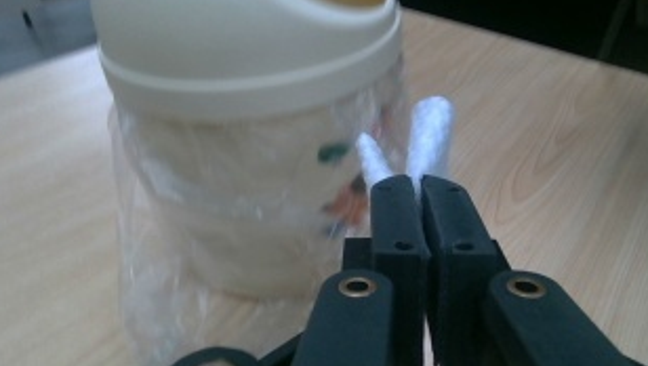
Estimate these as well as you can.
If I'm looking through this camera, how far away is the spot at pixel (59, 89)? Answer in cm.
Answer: 45.5
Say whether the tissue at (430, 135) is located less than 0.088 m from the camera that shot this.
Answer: no
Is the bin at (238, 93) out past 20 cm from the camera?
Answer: no
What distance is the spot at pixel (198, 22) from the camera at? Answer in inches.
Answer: 6.2
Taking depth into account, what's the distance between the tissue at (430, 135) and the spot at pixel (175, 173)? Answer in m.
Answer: 0.111
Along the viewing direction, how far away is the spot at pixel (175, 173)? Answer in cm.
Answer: 19.8
